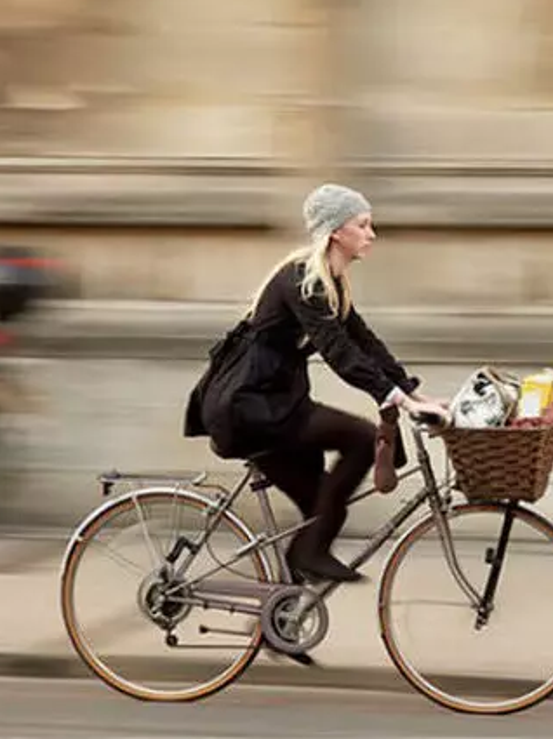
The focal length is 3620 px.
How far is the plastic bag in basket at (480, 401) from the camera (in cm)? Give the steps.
Edges: (452, 399), (518, 399)
Actual size ≈ 19.7 cm
Apparent size = 518 - 452 = 66 px
Distance from the camera = focal length × actual size / apparent size = 3620 × 19.7 / 66 = 1080.5 cm
